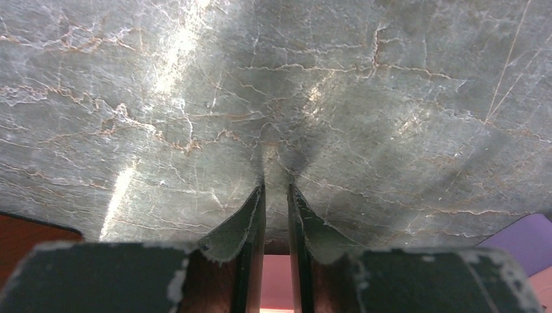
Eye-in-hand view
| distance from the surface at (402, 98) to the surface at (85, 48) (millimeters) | 132 |
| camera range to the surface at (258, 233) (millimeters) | 98 |
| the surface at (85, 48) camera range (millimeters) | 106 |
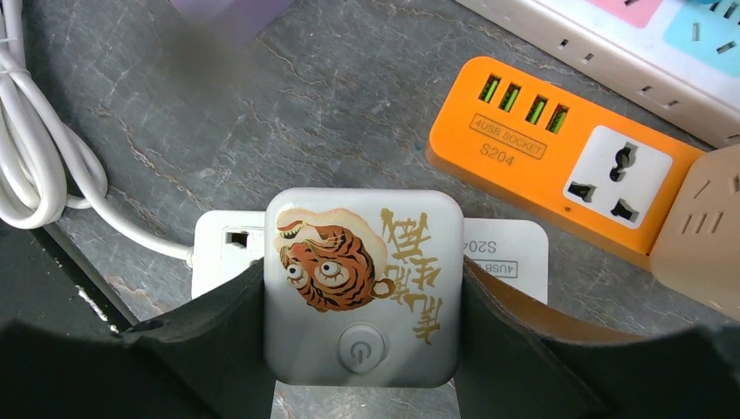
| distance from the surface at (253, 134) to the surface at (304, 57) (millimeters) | 51 |
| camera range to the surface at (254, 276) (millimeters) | 108 |
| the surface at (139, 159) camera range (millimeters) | 213 |
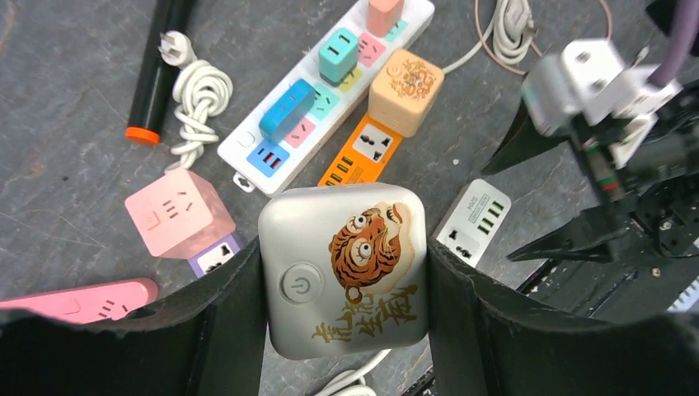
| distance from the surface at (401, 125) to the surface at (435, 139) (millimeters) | 77 |
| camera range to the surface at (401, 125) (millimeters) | 362 |
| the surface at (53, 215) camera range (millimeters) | 384 |
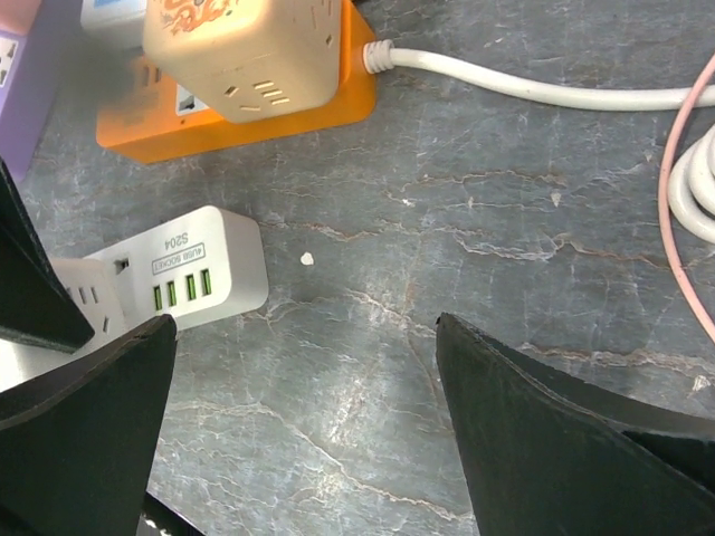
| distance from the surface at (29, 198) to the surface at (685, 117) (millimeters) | 385 |
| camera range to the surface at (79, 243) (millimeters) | 302 |
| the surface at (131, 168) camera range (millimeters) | 292 |
